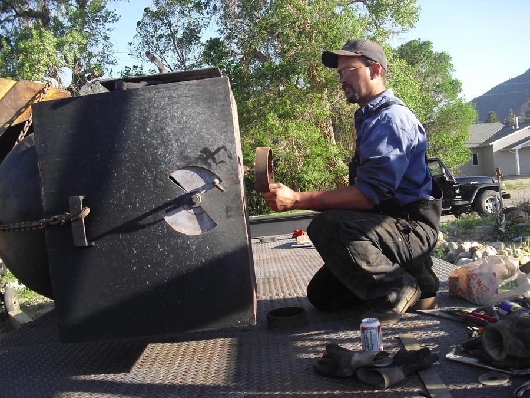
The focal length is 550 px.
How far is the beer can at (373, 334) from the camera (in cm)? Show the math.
Opposite edges: (369, 317), (372, 352)
Real span ≈ 11.5 cm
Span in pixels = √((372 - 369)² + (352 - 317)²) = 35 px
Depth = focal length · real span / span in pixels = 550 · 11.5 / 35 = 180.7 cm
